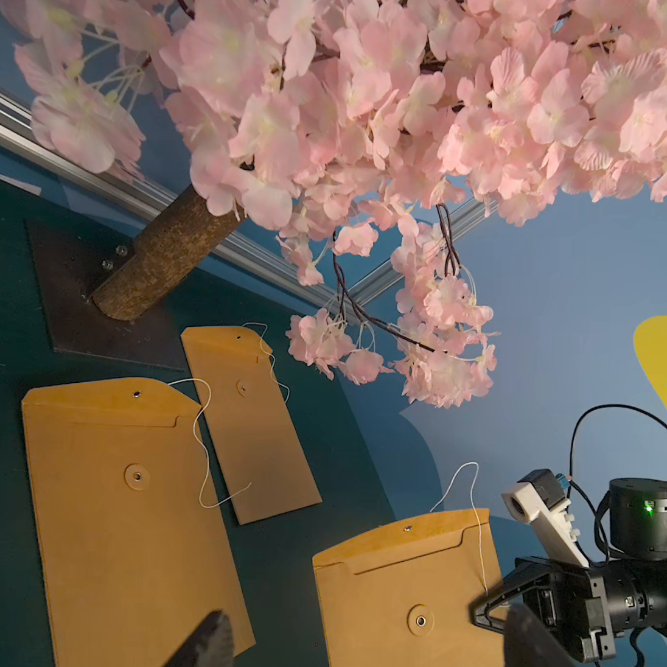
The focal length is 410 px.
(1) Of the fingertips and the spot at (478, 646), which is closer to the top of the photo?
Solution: The fingertips.
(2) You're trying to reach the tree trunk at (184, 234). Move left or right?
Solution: Left.
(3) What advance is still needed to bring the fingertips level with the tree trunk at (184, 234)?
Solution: 32.5 centimetres.
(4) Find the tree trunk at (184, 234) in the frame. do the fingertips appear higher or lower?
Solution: Lower.
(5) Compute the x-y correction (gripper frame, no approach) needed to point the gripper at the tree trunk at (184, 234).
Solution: 16.8 centimetres to the left, 3.2 centimetres up.
